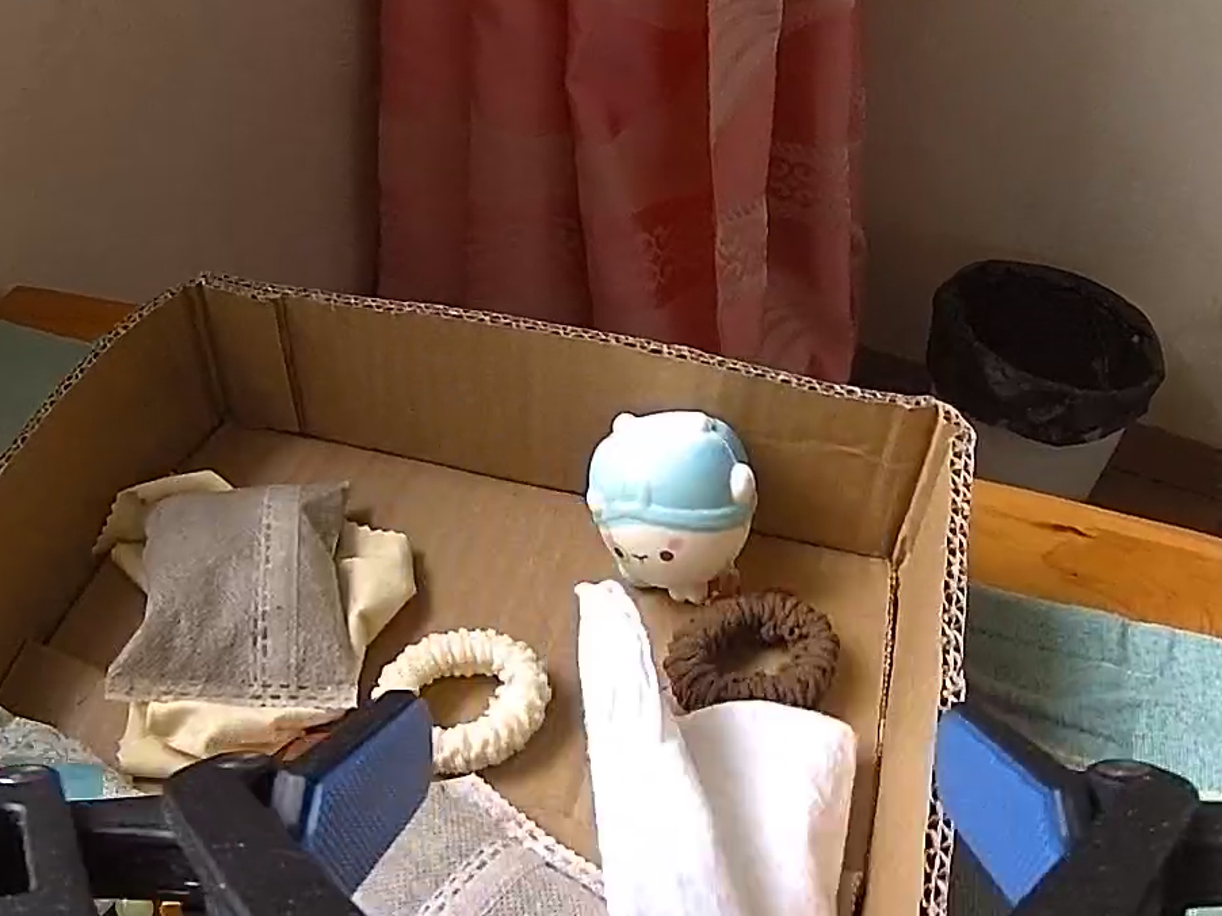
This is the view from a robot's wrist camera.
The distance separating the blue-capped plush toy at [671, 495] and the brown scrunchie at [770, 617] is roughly 45 mm.
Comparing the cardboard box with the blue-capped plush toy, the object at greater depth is the cardboard box.
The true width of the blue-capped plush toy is 45 mm.
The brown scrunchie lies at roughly 278 mm from the camera.
